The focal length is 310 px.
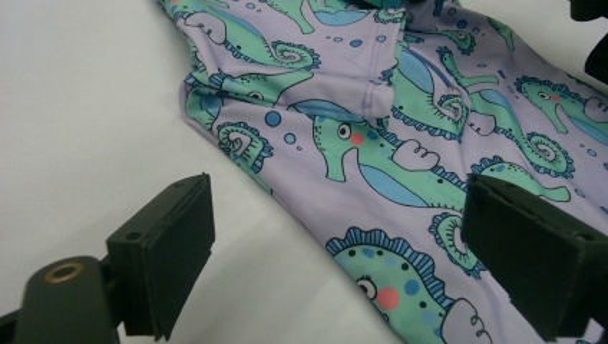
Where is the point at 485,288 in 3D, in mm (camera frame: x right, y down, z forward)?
(77, 50, 131)

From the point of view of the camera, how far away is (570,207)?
6.80 inches

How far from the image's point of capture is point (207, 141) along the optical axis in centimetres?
15.4

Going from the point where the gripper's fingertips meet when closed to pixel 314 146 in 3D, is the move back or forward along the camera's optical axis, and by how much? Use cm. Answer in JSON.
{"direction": "forward", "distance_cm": 5.0}

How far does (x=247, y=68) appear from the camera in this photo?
0.564 ft

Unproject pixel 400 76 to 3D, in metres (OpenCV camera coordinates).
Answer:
(0.061, -0.060, 0.196)

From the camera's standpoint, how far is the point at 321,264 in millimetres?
130

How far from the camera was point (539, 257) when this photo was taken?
2.75 inches

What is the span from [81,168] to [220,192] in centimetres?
6.0

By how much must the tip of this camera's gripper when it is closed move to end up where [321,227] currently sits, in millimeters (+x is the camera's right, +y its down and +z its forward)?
(-2, 16, 19)

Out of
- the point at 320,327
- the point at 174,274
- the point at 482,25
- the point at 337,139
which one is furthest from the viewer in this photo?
the point at 482,25

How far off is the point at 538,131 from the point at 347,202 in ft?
0.549

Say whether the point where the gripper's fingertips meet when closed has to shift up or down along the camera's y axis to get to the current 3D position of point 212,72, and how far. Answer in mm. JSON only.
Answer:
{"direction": "up", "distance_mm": 57}

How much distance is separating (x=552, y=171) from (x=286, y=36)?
0.188 meters

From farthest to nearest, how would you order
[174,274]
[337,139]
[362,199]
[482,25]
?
1. [482,25]
2. [337,139]
3. [362,199]
4. [174,274]

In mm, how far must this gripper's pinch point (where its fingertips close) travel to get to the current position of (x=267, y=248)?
38

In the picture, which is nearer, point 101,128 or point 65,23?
point 101,128

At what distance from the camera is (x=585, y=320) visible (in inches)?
2.56

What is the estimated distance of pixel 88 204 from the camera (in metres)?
0.125

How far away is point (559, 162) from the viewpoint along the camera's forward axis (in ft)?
0.652

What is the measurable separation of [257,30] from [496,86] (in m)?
0.175

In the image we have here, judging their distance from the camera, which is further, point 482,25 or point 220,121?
point 482,25

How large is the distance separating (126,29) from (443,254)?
0.216 metres

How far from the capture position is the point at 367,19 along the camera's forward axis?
0.217 metres

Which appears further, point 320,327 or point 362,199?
point 362,199

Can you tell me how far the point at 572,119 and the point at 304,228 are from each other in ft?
0.750

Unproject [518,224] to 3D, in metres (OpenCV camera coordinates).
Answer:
(0.052, 0.013, 0.076)
